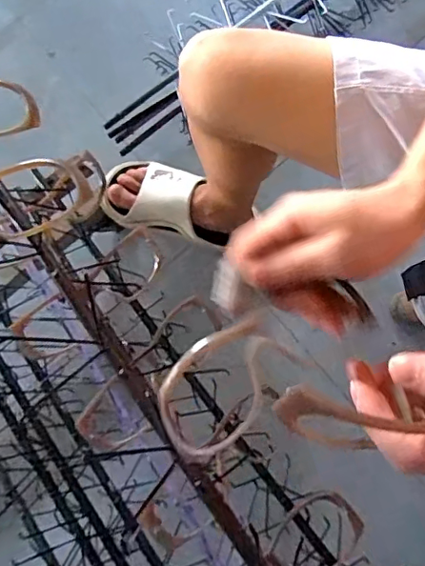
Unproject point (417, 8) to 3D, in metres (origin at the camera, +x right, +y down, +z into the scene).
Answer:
(0.343, -0.462, 0.798)

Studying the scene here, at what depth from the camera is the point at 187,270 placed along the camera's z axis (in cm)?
86.0

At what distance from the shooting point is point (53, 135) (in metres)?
0.87

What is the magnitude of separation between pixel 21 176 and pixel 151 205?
0.17 meters

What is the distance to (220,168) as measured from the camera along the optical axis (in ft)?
1.83

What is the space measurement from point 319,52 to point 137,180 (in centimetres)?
41.5

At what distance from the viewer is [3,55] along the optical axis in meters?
0.93

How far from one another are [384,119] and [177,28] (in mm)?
527

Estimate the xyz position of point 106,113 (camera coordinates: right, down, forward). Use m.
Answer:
(-0.175, -0.285, 0.888)

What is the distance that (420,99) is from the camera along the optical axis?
1.320ft

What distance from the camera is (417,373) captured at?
287 millimetres

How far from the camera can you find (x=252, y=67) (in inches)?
16.12

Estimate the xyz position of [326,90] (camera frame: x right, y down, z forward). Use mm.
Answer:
(94, -161, 418)

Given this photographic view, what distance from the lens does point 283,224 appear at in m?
0.32

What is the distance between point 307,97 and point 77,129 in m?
0.56

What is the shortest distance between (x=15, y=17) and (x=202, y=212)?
1.743 feet

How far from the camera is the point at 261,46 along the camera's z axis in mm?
414
